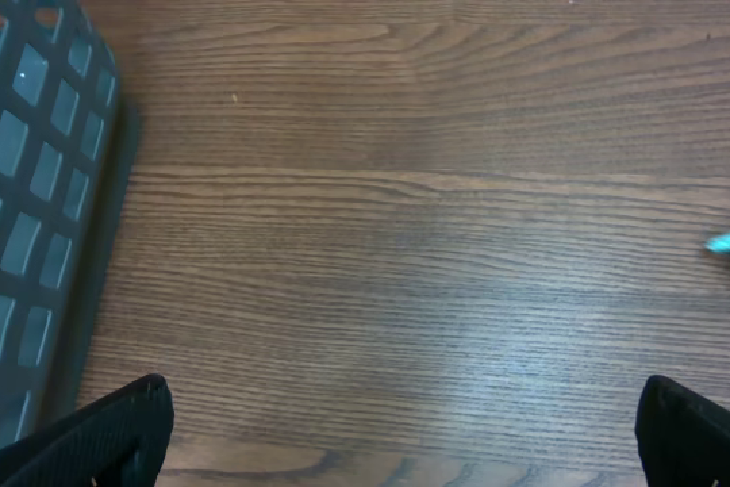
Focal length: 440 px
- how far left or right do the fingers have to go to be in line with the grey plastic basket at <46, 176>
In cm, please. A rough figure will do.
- left: 16 centimeters
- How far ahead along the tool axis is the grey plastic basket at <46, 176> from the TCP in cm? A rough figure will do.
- approximately 12 centimeters
